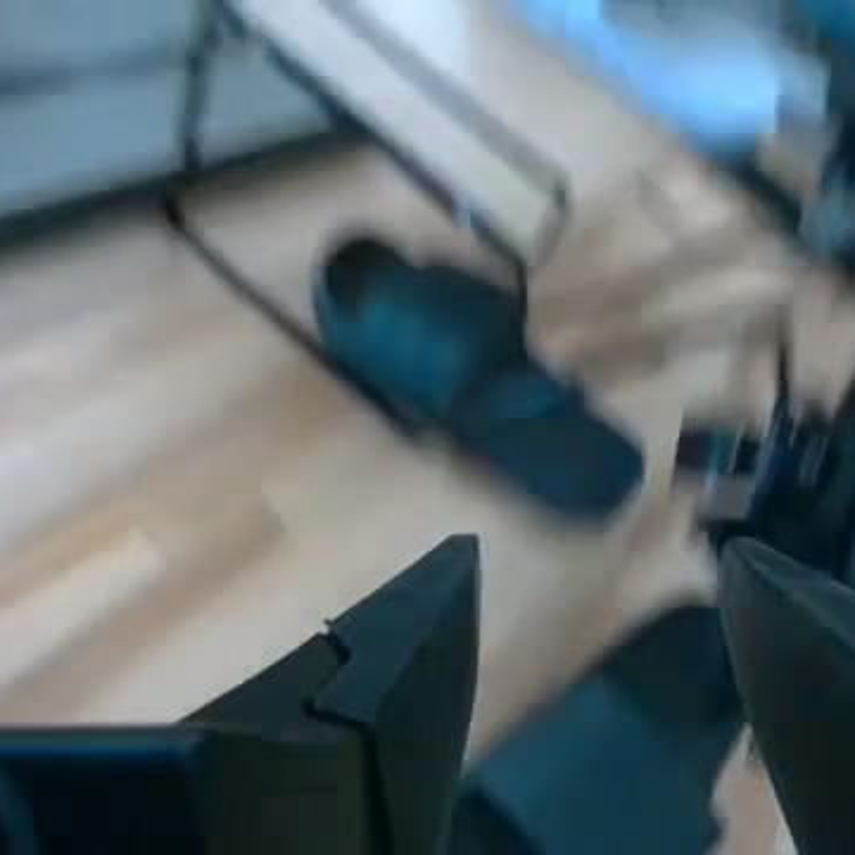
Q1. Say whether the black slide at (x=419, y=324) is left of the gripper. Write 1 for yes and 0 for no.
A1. 1

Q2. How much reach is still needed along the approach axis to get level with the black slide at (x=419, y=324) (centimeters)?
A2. about 33 cm

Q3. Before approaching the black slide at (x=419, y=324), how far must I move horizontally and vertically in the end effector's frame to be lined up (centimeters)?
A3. 8 cm to the left, 3 cm down

